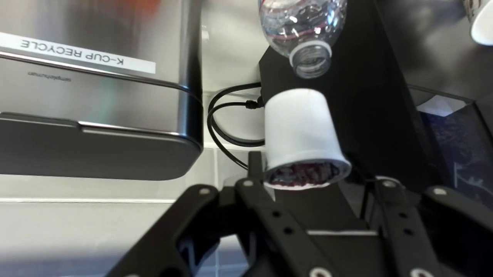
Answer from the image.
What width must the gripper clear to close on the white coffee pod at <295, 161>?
Approximately 3.9 cm.

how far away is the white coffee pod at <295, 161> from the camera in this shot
Approximately 14.0 cm.

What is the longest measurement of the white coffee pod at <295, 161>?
Approximately 5.8 cm.

